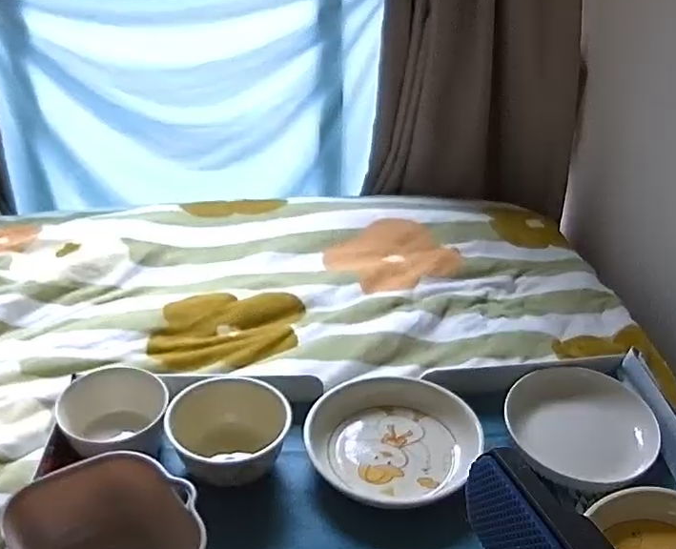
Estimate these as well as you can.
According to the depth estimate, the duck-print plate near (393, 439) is 52.3 centimetres from the camera.
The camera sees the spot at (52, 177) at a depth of 149.2 centimetres.
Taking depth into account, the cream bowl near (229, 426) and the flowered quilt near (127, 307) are 53.7 centimetres apart.
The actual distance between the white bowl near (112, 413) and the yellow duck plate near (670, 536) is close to 52.6 centimetres.
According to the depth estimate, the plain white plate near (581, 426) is 54.2 centimetres from the camera.
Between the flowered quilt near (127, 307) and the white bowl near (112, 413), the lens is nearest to the white bowl.
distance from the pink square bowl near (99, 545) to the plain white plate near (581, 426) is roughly 46.2 centimetres
